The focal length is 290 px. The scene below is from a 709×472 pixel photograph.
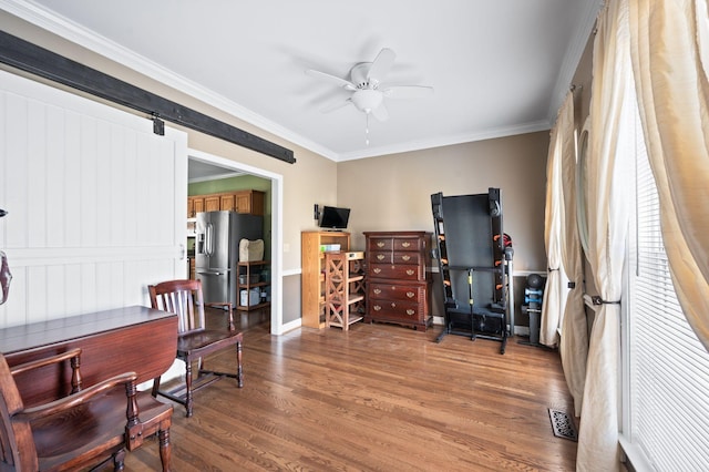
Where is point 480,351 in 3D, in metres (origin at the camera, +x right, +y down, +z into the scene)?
(1.42, 1.31, 3.26)

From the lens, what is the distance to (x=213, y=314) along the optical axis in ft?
16.9

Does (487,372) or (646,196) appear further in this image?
(487,372)

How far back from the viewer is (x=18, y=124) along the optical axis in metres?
1.79

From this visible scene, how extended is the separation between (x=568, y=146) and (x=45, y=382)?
3547 mm

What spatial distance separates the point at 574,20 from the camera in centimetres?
199

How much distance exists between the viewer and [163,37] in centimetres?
216

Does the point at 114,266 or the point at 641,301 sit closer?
the point at 641,301

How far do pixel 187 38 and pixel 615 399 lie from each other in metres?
3.52

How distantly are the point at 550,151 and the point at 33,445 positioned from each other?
14.0ft

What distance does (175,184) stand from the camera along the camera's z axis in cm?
265

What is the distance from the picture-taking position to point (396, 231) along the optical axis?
4578 millimetres

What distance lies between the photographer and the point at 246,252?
541 centimetres

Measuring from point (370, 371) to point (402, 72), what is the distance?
111 inches

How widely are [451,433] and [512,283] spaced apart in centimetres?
233

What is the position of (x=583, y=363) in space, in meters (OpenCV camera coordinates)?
(1.57, 0.88, 1.98)

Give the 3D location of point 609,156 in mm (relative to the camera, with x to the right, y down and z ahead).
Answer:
(1249, -387, 1407)

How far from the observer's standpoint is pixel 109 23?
6.66 ft

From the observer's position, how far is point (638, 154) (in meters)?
1.47

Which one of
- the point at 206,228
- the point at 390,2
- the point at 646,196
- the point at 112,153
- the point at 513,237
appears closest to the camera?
the point at 646,196

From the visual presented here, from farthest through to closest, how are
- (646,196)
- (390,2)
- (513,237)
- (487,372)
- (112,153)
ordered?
(513,237) > (487,372) > (112,153) > (390,2) > (646,196)

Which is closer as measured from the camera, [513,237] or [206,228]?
[513,237]

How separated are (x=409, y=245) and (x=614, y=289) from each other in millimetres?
2702
